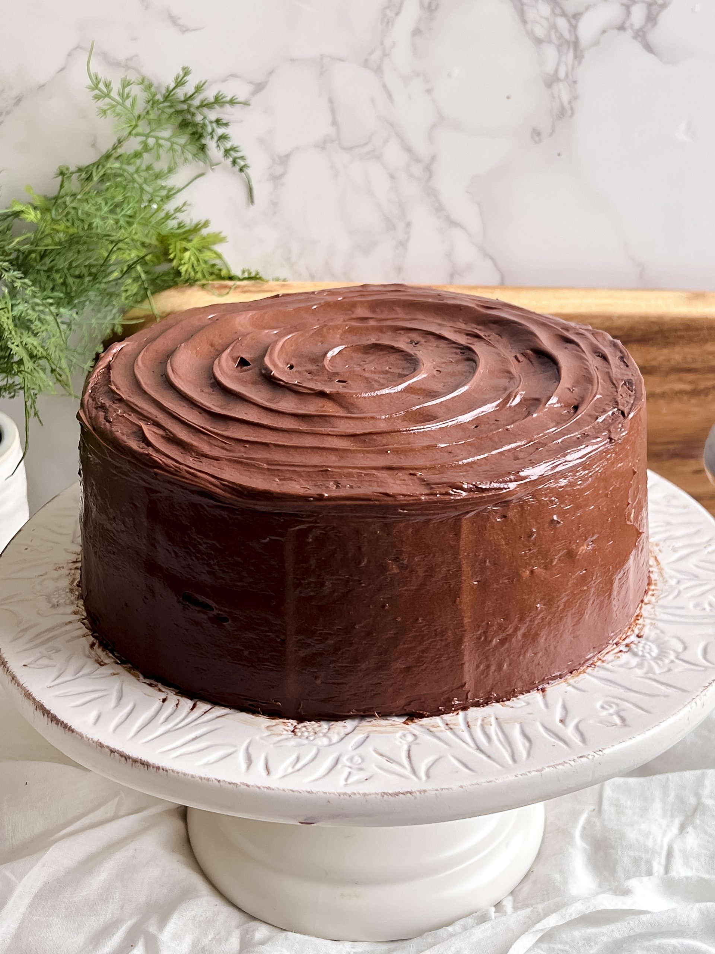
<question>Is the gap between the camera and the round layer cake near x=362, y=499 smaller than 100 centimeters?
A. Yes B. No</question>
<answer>A</answer>
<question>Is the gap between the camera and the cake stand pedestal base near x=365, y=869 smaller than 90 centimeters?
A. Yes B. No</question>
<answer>A</answer>
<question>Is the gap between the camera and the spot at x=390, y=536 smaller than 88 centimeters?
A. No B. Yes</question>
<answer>B</answer>
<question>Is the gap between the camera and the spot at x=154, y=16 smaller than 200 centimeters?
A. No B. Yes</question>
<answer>B</answer>
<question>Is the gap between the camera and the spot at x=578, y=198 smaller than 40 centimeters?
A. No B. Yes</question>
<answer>A</answer>
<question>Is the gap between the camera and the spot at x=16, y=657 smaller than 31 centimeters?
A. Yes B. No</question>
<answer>B</answer>
